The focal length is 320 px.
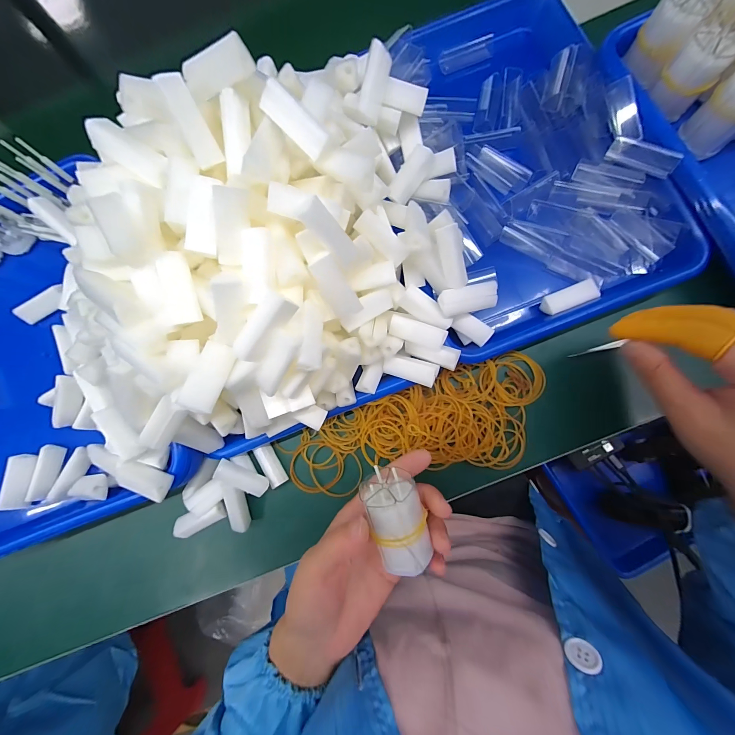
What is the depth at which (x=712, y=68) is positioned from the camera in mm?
251

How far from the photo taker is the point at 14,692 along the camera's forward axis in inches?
22.26

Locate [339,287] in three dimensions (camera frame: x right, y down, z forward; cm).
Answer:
(-1.9, -5.4, 21.3)

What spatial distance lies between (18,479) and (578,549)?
591 millimetres

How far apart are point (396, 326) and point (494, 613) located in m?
0.24

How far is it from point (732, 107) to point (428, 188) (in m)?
0.25

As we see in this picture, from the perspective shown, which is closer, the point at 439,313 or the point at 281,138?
the point at 281,138

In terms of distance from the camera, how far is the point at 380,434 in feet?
0.97

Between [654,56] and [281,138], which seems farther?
[654,56]

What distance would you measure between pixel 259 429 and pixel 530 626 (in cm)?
24.9

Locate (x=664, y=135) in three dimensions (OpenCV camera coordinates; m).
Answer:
(0.264, -0.205, 0.279)

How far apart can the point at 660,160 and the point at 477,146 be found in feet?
0.51

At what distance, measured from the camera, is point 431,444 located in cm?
28.0

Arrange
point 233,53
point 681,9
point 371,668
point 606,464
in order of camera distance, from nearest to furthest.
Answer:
point 233,53 → point 371,668 → point 681,9 → point 606,464

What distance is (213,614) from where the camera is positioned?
71.9 cm

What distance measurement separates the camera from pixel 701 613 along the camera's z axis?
0.28m

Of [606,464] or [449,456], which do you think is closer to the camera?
[449,456]

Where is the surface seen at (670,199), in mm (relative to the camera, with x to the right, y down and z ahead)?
(272, -151, 283)

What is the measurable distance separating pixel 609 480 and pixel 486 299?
0.43m

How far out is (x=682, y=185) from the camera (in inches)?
11.02

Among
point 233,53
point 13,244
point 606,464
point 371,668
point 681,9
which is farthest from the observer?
point 606,464

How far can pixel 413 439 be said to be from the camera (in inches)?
11.11

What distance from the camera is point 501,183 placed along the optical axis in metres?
0.31
